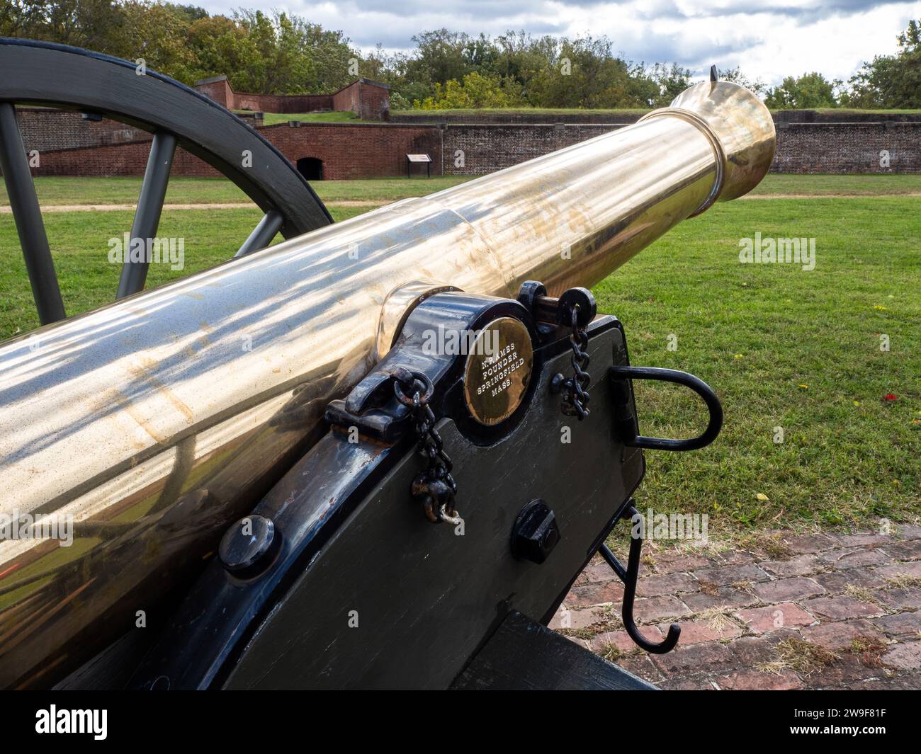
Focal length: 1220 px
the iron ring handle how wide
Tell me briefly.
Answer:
0.10 m wide.
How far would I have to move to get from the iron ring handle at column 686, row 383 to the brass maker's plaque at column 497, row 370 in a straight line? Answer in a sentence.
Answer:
It's about 0.24 m.
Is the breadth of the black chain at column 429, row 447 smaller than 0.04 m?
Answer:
Yep.
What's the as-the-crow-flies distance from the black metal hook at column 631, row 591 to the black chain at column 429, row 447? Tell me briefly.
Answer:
Looks like 0.59 m.
